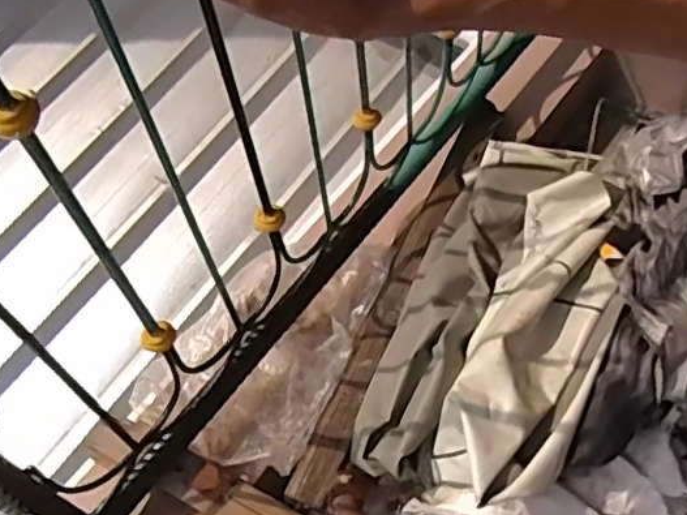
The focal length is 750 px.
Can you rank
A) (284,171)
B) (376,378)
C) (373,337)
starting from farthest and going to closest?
(284,171), (373,337), (376,378)

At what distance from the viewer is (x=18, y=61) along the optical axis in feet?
6.79

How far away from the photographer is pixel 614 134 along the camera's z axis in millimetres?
1281

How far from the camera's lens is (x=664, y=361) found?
0.77 m

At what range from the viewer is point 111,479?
3.176 feet

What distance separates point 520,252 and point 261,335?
1.289 feet

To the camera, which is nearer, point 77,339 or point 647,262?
point 647,262

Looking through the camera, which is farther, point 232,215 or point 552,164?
point 232,215

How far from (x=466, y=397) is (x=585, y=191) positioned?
12.85 inches

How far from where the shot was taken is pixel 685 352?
2.511 feet

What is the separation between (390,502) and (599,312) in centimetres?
43.2

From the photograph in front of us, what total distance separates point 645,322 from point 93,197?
1421mm

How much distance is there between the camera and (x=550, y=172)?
109.6 cm

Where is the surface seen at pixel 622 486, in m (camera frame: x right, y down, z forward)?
(0.330, 0.272, 0.882)

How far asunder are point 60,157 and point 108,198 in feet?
0.95

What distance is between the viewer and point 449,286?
1.07 metres

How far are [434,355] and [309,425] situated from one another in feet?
0.78

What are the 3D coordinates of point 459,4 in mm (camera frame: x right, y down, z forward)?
(53, -115, 338)

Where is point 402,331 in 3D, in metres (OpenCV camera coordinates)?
(0.083, 0.105, 1.055)

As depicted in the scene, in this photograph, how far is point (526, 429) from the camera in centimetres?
82.7

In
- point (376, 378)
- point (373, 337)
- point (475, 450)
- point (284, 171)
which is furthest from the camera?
point (284, 171)

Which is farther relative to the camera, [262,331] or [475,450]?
[262,331]

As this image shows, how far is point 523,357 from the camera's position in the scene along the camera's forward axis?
90.0 cm
